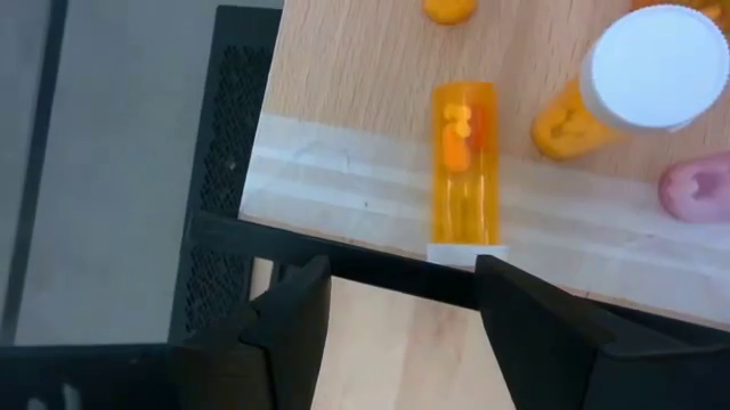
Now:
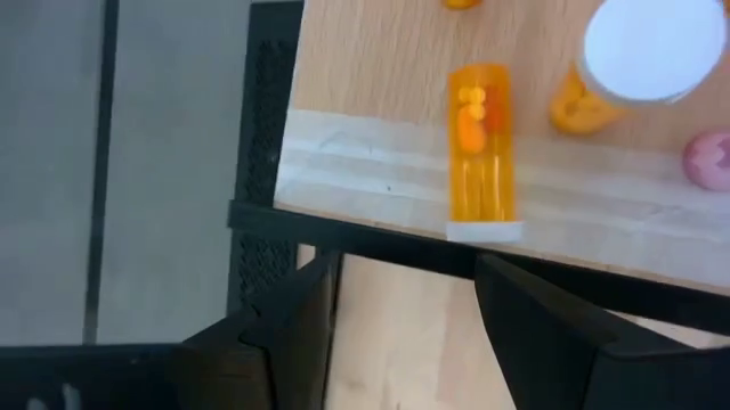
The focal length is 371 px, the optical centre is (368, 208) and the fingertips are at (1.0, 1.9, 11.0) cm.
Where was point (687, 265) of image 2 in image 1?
[660, 295]
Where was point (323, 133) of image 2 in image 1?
[298, 142]
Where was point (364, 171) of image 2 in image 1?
[340, 185]
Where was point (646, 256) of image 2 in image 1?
[622, 284]
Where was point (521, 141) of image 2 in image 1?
[505, 162]
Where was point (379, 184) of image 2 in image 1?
[356, 199]
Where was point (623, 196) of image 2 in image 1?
[601, 224]
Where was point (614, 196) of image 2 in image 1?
[593, 222]
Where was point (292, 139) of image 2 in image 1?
[264, 146]
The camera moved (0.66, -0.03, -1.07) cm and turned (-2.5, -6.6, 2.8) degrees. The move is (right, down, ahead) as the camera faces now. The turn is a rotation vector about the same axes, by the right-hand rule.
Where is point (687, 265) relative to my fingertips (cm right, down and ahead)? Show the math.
In image 1: (660, 295)
Lens distortion: small
Corrected for the turn = (660, 295) rotated by (2.5, 6.6, -2.8) degrees = (737, 270)
Shift in x = 737 − 687 = 50 px
Pixels from centre = 737 − 368 = 369 px
Depth = (focal length × move right − pixels from centre × move ahead) ÷ shift = (371 × 0.66 − 369 × (-1.07)) ÷ 50 = (244.86 − (-394.83)) ÷ 50 = 639.69 ÷ 50 = 12.8 cm
Right of the camera ≈ 11.2 cm
Down from the camera ≈ 2.0 cm
From the fingertips = (right, down, depth) − fingertips = (11.2, 2.0, 12.8) − (1.0, 1.9, 11.0) = (10.2, 0.1, 1.8) cm
Between the fingers? no
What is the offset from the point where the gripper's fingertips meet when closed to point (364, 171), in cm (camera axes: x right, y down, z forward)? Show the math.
In image 1: (340, 185)
Lens distortion: small
Corrected for the turn = (340, 185) rotated by (2.5, 6.6, -2.8) degrees = (381, 169)
Shift in x = 381 − 364 = 17 px
Pixels from centre = 381 − 368 = 13 px
Depth = (focal length × move right − pixels from centre × move ahead) ÷ shift = (371 × 0.66 − 13 × (-1.07)) ÷ 17 = (244.86 − (-13.91)) ÷ 17 = 258.77 ÷ 17 = 15.2 cm
Right of the camera = (x − centre x) × depth ÷ focal length = (364 − 368) × 15.2 ÷ 371 = -0.2 cm
Down from the camera = (y − centre y) × depth ÷ focal length = (171 − 208) × 15.2 ÷ 371 = -1.5 cm
From the fingertips = (right, down, depth) − fingertips = (-0.2, -1.5, 15.2) − (1.0, 1.9, 11.0) = (-1.2, -3.4, 4.2) cm
Between the fingers? no
